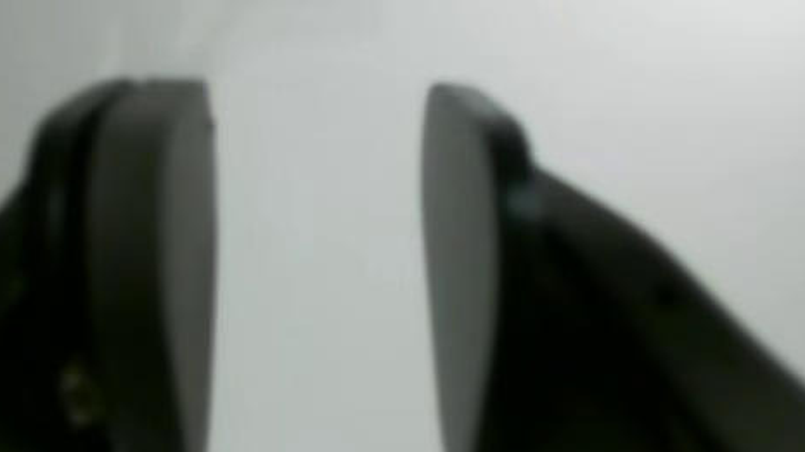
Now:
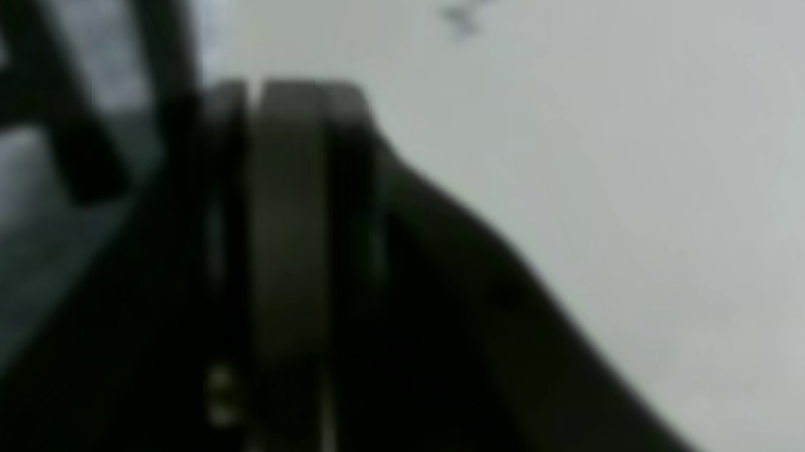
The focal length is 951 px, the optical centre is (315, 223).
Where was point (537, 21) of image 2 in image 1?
out of view
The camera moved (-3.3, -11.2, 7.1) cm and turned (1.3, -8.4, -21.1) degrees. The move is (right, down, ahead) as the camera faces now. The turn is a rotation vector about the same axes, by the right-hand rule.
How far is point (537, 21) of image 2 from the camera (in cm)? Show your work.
Match in image 1: out of view, so can't triangulate
Depth ~ 11.8 cm
